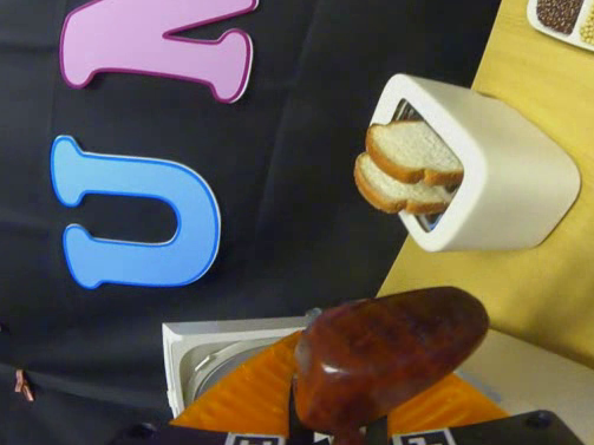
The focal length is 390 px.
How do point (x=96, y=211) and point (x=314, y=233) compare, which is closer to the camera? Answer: Of point (x=96, y=211) and point (x=314, y=233), nearest the camera position is point (x=96, y=211).
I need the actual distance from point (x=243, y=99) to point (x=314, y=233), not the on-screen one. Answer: Going straight from point (x=243, y=99) to point (x=314, y=233) covers 297 millimetres.
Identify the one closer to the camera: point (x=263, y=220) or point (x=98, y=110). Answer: Of the two, point (x=263, y=220) and point (x=98, y=110), the one nearest the camera is point (x=98, y=110).
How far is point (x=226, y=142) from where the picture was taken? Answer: Point (x=226, y=142) lies at roughly 566 millimetres from the camera.
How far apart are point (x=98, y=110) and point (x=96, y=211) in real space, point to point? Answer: A string stretched from point (x=98, y=110) to point (x=96, y=211) would measure 197 millimetres.
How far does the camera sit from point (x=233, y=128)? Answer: Along the camera's viewing axis, point (x=233, y=128) is 554 millimetres out.
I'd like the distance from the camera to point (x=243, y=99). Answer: The depth at point (x=243, y=99) is 530 millimetres.
